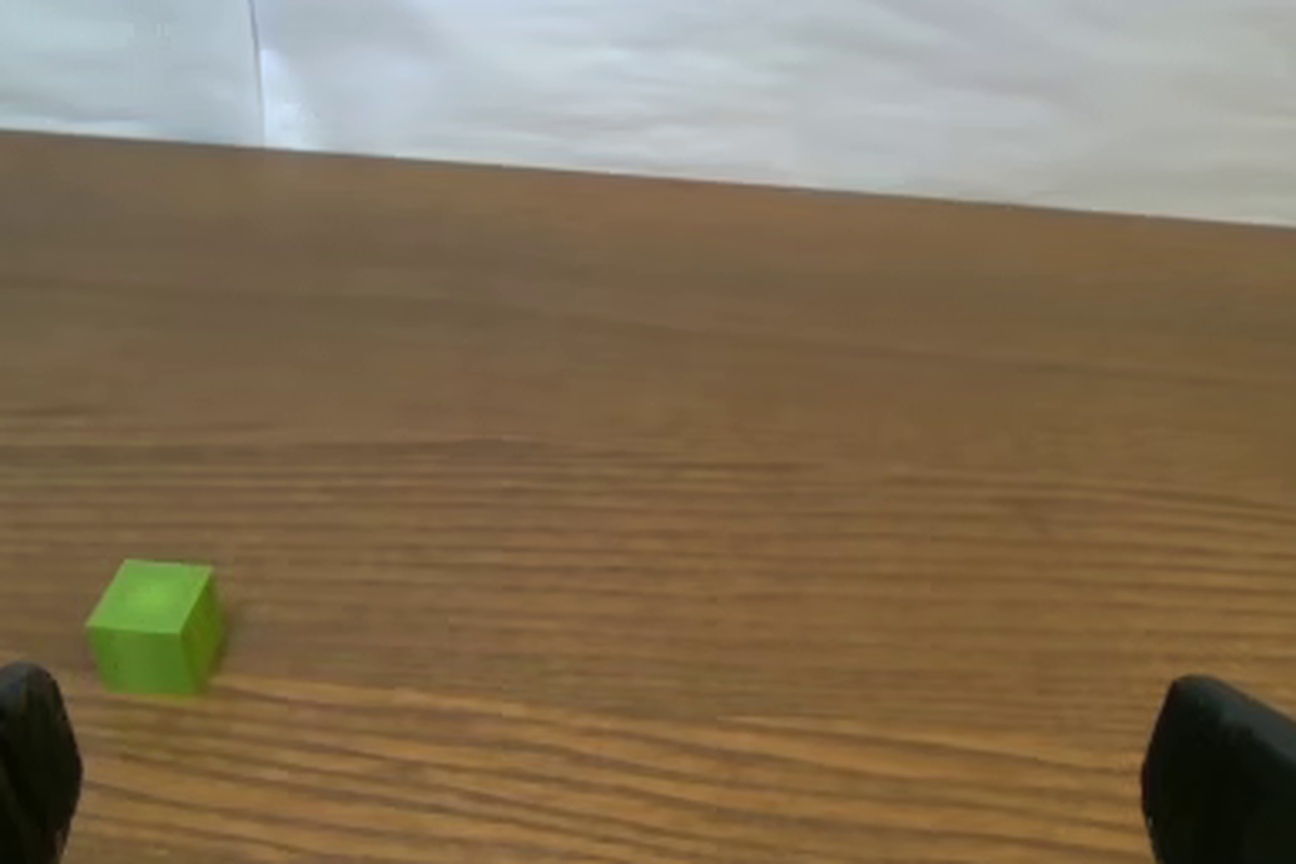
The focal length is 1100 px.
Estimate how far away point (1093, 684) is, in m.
0.331
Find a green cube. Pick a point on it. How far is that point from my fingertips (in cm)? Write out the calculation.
Where the fingertips would meet: pixel (607, 733), depth: about 9.9 cm
Green cube: pixel (159, 614), depth: about 30.5 cm
Ahead = object depth - fingertip depth = 30.5 - 9.9 = 20.6 cm
Right of the fingertips: about -12.4 cm
Down from the fingertips: about 3.0 cm
Distance = sqrt(ahead^2 + right^2 + down^2) = sqrt(20.6^2 + (-12.4)^2 + 3.0^2) = 24.2 cm
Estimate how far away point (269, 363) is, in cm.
45.4
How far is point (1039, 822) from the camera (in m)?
0.289
